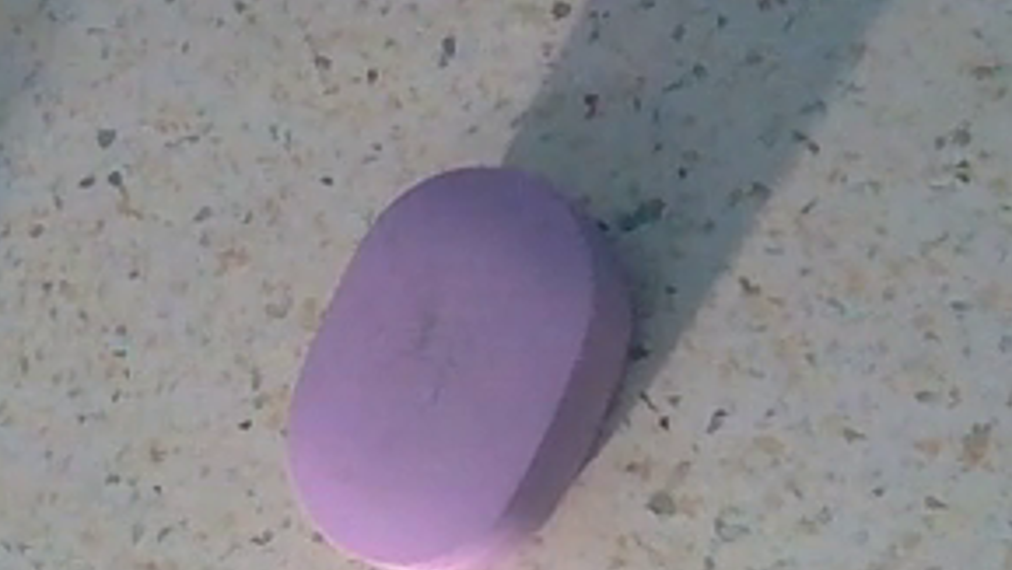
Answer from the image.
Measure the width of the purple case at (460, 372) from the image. approx. 4.3 cm
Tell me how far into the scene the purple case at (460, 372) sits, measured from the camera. approx. 18.8 cm
